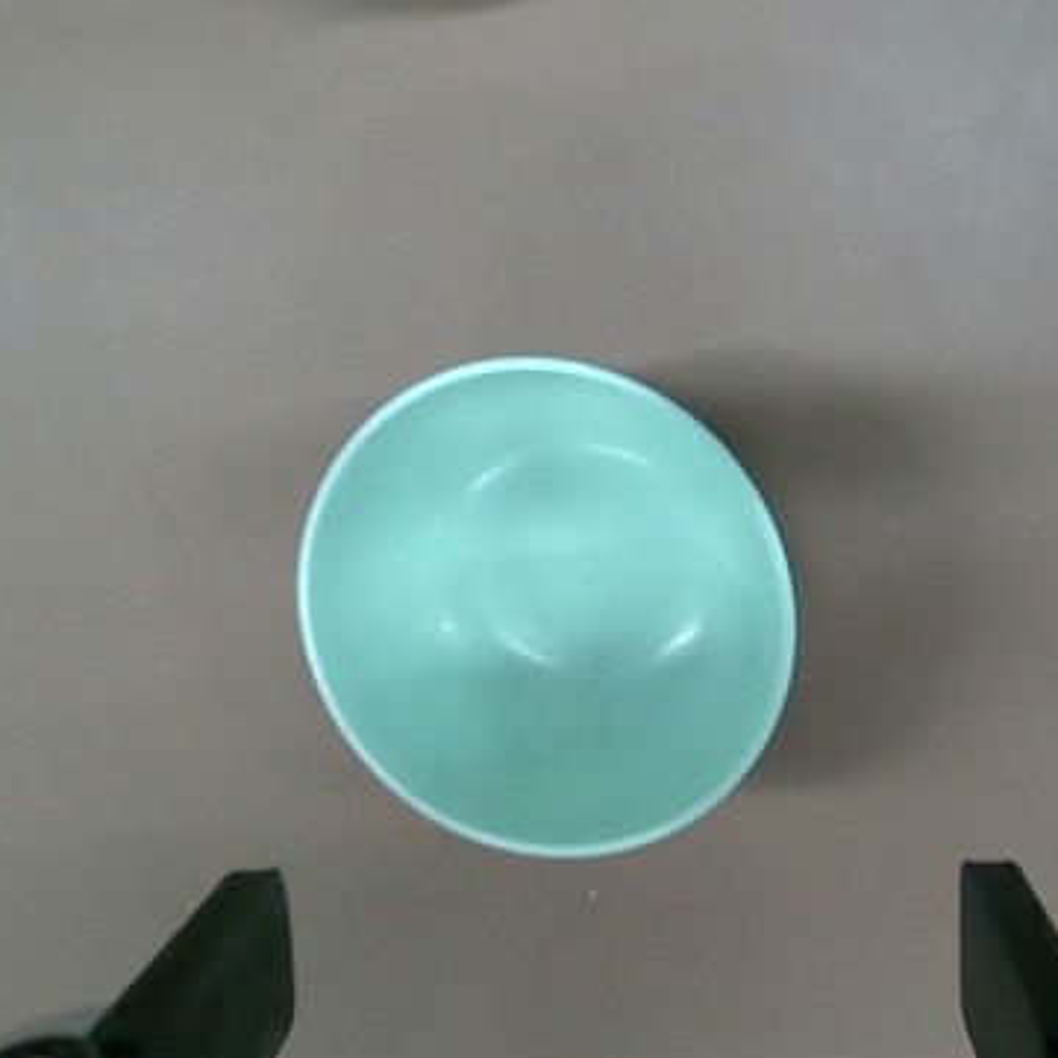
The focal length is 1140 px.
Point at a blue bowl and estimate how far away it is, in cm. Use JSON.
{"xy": [548, 583], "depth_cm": 34.5}
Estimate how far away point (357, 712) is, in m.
0.311
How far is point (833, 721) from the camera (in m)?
0.344
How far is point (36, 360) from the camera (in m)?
0.368
